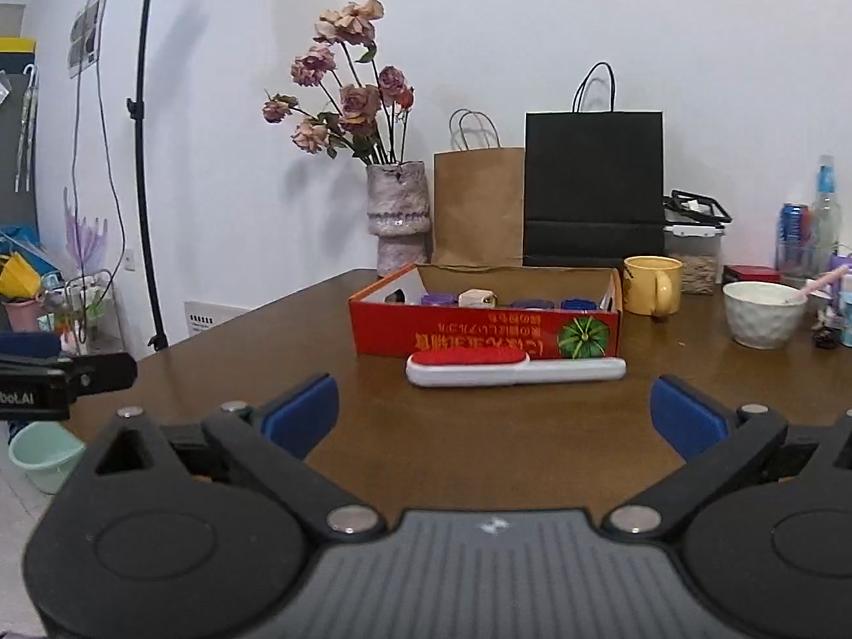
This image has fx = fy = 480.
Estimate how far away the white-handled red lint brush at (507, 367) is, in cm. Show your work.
Actual size: about 23.2 cm
Endpoints: (406, 367), (625, 367)
Size in the image = 625 - 406 = 219 px
Depth = focal length * actual size / size in the image = 480 * 23.2 / 219 = 50.8 cm
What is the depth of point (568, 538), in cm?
5.2
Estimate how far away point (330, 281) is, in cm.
96.3
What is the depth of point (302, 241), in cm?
117.9
